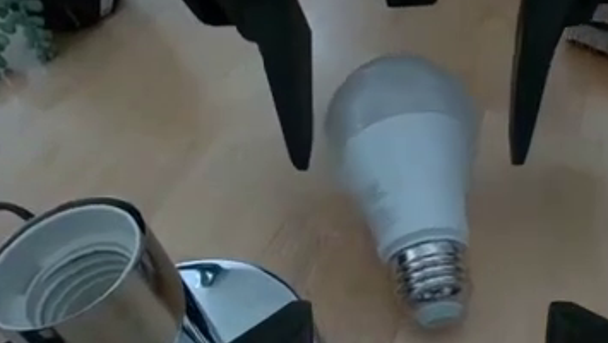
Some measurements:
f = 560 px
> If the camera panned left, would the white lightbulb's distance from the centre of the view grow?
Yes.
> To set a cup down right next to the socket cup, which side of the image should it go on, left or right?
Left.
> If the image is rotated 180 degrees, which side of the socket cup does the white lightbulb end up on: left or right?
Left.
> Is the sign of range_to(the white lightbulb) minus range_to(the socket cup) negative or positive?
Positive.
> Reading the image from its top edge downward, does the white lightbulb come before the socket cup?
Yes.
